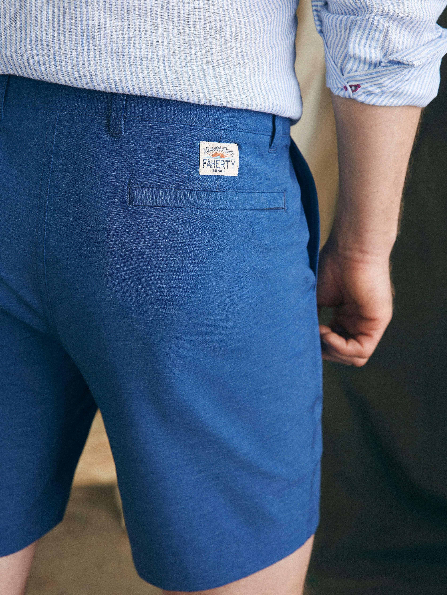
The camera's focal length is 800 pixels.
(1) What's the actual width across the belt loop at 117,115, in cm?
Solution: About 1.2 centimeters, judging by the image.
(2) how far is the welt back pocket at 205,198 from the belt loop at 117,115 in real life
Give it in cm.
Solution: Best guess: 10.8 centimeters.
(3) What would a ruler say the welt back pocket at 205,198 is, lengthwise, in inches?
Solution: 5.7 inches, roughly.
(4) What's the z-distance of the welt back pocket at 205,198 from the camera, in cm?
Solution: Estimated at 72.8 centimeters.
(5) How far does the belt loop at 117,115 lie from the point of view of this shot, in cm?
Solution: I'd estimate 72.0 centimeters.
